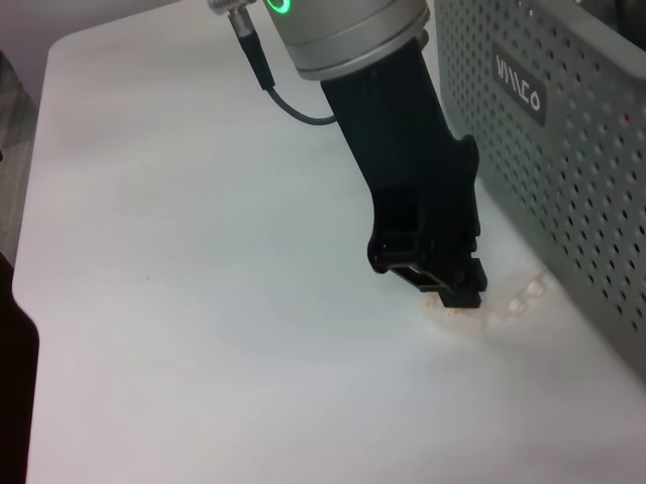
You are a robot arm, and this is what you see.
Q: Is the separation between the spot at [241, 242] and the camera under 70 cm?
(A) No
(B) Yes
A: B
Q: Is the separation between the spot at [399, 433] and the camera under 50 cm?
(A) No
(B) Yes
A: B
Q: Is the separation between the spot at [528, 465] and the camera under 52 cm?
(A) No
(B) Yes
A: B
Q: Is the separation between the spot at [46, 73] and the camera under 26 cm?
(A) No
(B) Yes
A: A
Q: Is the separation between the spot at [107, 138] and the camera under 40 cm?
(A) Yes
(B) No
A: B
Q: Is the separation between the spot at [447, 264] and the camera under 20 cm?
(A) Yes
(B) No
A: B
